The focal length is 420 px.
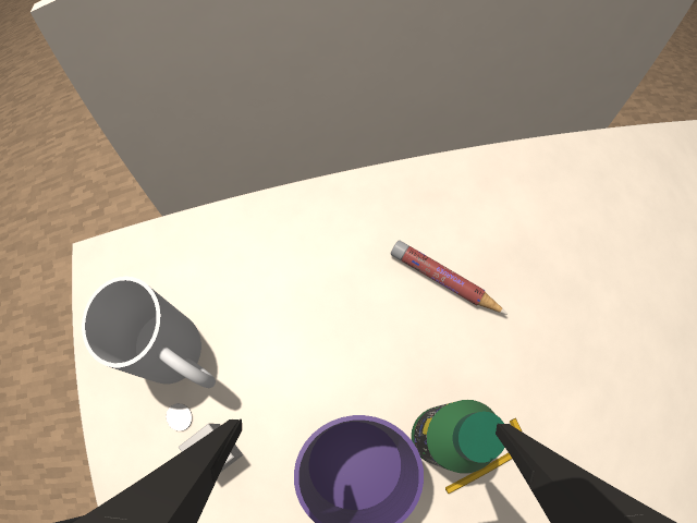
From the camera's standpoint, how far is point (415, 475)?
236 millimetres

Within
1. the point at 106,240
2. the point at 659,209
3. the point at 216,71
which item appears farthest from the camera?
the point at 216,71

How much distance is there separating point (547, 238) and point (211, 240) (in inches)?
12.92

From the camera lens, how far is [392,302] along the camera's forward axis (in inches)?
14.01

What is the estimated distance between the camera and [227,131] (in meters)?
0.61

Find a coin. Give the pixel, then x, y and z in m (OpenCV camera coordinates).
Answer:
[179, 416], at (-0.142, 0.129, 0.311)

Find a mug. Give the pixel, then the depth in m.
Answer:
(358, 472), 0.296 m

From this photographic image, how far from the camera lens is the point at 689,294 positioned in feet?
1.18

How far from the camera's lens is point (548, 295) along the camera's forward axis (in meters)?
0.36

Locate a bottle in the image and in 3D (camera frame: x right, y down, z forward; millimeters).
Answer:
(457,436), at (61, 99, 214)

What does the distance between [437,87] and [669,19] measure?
52.5cm

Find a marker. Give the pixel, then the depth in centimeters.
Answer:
[444,276], 35.0 centimeters

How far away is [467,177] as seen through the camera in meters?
0.41

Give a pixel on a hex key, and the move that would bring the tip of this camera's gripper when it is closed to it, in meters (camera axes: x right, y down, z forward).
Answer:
(486, 470), offset (0.103, 0.105, 0.148)

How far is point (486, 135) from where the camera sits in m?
0.81

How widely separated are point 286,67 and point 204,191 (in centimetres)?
30.8

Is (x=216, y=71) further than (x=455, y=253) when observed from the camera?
Yes

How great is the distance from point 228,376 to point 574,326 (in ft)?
1.04

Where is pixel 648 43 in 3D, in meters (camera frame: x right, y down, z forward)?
(0.610, -0.447, 0.607)

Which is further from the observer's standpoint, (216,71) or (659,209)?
(216,71)

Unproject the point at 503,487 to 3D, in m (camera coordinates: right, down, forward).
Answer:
(0.128, 0.188, 0.293)

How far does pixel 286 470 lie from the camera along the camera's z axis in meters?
0.30
